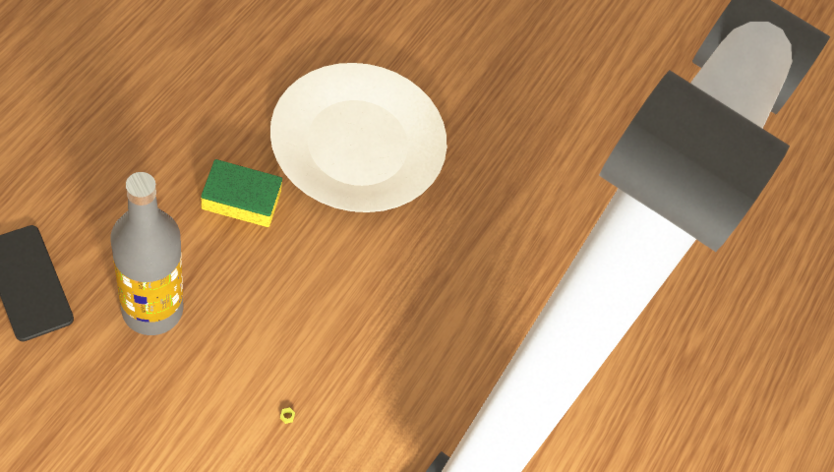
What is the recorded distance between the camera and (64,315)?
1.424 meters

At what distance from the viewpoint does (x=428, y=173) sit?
1593mm

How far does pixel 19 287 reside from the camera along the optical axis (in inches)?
56.37

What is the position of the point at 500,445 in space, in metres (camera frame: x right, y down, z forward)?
(0.077, 0.195, 1.082)

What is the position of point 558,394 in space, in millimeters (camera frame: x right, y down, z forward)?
(120, 135, 993)

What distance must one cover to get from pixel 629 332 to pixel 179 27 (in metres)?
0.765

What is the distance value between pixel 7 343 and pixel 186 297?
0.220 meters

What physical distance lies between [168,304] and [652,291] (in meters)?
0.693

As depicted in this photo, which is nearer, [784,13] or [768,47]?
[768,47]

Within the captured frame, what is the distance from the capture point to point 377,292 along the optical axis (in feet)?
4.972

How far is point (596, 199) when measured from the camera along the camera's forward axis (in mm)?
1639

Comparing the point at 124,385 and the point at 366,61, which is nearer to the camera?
the point at 124,385

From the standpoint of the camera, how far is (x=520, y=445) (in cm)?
107.2

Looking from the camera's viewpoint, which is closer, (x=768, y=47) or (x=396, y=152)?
(x=768, y=47)

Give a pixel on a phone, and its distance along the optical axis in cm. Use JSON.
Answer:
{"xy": [30, 285], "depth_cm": 143.6}

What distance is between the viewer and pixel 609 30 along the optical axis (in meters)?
1.791

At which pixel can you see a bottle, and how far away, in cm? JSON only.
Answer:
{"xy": [148, 261], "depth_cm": 127.2}

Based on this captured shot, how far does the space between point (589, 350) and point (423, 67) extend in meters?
0.850

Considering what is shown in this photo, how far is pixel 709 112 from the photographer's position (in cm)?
76.0
